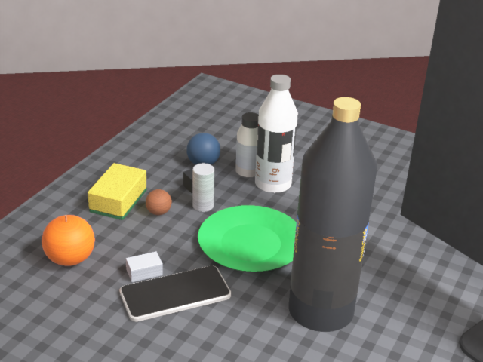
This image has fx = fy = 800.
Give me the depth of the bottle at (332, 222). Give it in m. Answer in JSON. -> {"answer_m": 0.934}
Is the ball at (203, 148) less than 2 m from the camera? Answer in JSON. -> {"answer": true}
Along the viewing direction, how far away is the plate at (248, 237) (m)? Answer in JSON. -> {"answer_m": 1.183}
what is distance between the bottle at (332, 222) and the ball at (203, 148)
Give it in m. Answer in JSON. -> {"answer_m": 0.423}
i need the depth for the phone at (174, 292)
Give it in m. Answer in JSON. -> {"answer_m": 1.071}
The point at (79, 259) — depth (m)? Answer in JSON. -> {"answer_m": 1.098}
